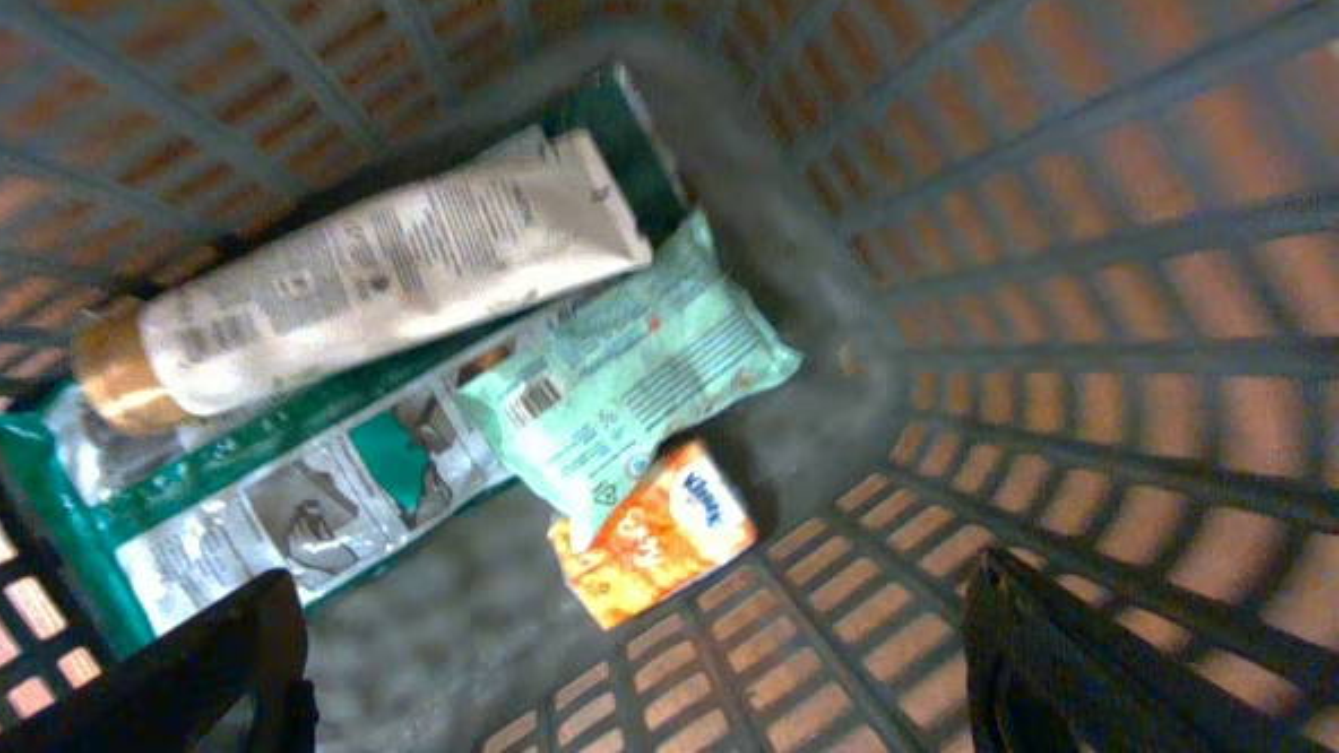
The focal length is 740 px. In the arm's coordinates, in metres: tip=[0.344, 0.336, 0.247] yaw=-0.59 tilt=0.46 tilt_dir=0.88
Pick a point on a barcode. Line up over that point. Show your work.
Barcode: pixel (537, 399)
Where the gripper would land: (588, 436)
Gap right in the picture ≈ -0.020 m
Gap up in the picture ≈ 0.014 m
Picture right, in the arm's axes = (cos(yaw), sin(yaw)) = (cos(-0.59), sin(-0.59)) = (0.831, -0.556)
Picture up, in the arm's axes = (-sin(yaw), cos(yaw)) = (0.556, 0.831)
Move = gap right × picture right + gap up × picture up = -0.020 × (0.831, -0.556) + 0.014 × (0.556, 0.831) = (-0.009, 0.023) m
Goal = tip + move = (0.344, 0.336) + (-0.009, 0.023) = (0.335, 0.359) m
Length of the move = √((-0.009)² + 0.023²) = 0.025 m
Lined up already (within 0.02 m)? 0.025 ≥ 0.02, so no
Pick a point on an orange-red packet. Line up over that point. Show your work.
Orange-red packet: pixel (677, 530)
Where the gripper would land: (588, 436)
Gap right in the picture ≈ 0.038 m
Gap up in the picture ≈ -0.041 m
Picture right, in the arm's axes = (cos(yaw), sin(yaw)) = (cos(-0.59), sin(-0.59)) = (0.831, -0.556)
Picture up, in the arm's axes = (-sin(yaw), cos(yaw)) = (0.556, 0.831)
Move = gap right × picture right + gap up × picture up = 0.038 × (0.831, -0.556) + (-0.041) × (0.556, 0.831) = (0.009, -0.055) m
Goal = tip + move = (0.344, 0.336) + (0.009, -0.055) = (0.353, 0.281) m
Length of the move = √(0.009² + (-0.055)²) = 0.056 m
Lined up already (within 0.02 m)? 0.056 ≥ 0.02, so no
